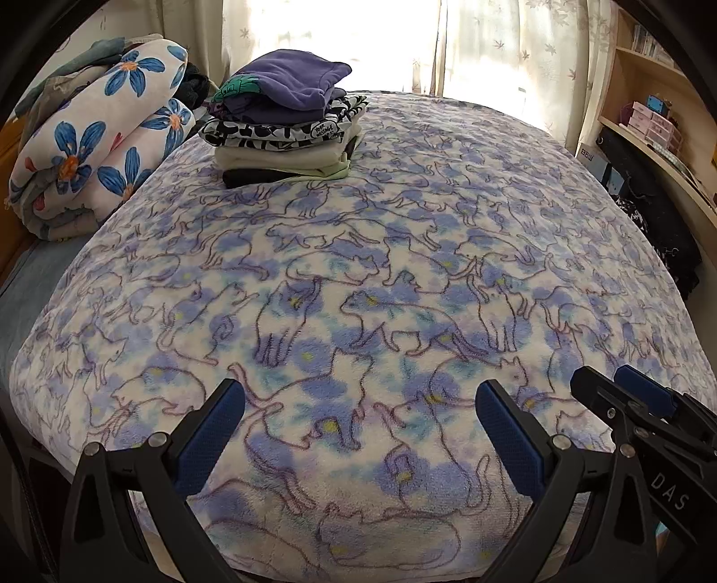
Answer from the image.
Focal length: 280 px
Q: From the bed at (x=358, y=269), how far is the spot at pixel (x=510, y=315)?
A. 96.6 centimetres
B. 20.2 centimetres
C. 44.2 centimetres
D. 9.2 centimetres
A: B. 20.2 centimetres
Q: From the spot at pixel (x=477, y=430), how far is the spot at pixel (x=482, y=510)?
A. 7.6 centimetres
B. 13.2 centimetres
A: A. 7.6 centimetres
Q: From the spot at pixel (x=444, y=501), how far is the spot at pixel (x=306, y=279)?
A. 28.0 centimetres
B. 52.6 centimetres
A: A. 28.0 centimetres
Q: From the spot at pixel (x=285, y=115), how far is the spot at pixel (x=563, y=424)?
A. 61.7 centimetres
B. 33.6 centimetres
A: A. 61.7 centimetres
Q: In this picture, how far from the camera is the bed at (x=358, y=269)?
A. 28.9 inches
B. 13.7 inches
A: B. 13.7 inches
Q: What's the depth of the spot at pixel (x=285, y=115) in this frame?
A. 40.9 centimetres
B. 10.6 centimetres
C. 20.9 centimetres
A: A. 40.9 centimetres
